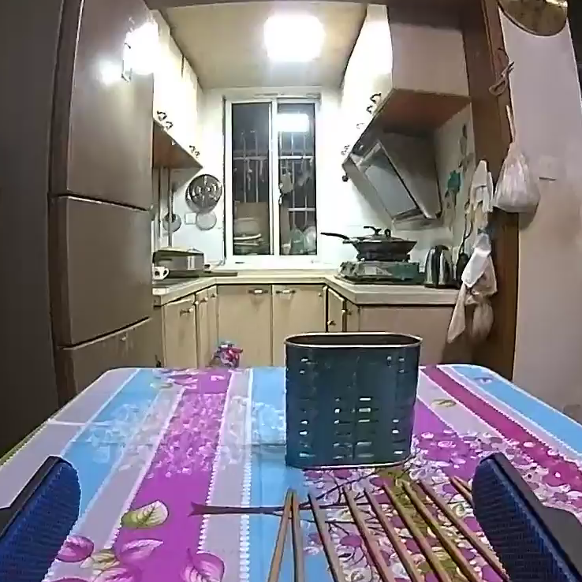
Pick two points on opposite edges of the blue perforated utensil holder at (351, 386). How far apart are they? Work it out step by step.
Real span ≈ 14.0 cm
Opposite edges: (286, 400), (414, 400)
Span in pixels = 414 − 286 = 128 px
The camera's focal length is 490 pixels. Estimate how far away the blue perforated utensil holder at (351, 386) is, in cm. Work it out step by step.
Distance = focal length × real span ÷ span in pixels = 490 × 14.0 ÷ 128 = 53.6 cm
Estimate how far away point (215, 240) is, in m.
3.78
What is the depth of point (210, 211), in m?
3.75
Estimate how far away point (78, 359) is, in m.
1.06
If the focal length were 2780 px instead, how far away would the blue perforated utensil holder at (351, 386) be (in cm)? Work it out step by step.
Distance = focal length × real span ÷ span in pixels = 2780 × 14.0 ÷ 128 = 304.1 cm
